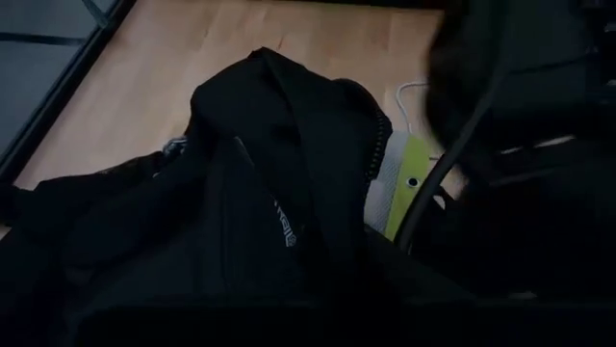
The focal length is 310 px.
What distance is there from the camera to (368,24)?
53.1cm

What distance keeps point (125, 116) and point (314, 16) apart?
0.353m

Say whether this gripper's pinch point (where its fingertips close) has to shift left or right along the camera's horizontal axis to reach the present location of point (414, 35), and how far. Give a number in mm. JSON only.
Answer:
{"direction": "right", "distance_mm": 162}

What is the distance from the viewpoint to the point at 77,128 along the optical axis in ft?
1.511

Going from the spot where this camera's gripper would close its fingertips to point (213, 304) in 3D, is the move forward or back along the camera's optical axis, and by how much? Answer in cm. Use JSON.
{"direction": "back", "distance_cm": 7.5}

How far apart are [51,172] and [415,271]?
1.725ft

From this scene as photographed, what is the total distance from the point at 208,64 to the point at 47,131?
0.848ft

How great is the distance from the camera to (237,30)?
544 millimetres

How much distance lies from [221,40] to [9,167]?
0.356 meters

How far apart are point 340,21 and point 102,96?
0.410m

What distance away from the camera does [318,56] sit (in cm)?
50.1

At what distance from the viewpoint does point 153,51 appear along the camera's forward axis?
53.0 cm

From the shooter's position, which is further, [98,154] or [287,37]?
[287,37]

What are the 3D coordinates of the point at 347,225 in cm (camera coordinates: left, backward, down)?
(-1.2, -9.6, 1.5)

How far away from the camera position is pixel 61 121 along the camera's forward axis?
469 millimetres

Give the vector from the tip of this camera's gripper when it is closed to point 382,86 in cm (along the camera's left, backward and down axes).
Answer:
(-9.7, -35.3, -15.3)

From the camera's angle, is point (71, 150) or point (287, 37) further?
point (287, 37)

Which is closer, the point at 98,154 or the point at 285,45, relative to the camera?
the point at 98,154

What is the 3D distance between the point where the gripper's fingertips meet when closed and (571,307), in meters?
0.077

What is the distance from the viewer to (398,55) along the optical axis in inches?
19.33

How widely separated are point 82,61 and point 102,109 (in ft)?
0.355

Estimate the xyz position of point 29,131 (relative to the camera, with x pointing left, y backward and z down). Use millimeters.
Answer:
(403, -442, -65)

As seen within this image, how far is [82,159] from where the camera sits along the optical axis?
0.434 m

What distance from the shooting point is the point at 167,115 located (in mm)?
462

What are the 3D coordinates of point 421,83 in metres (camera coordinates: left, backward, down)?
(-0.163, -0.457, -0.137)
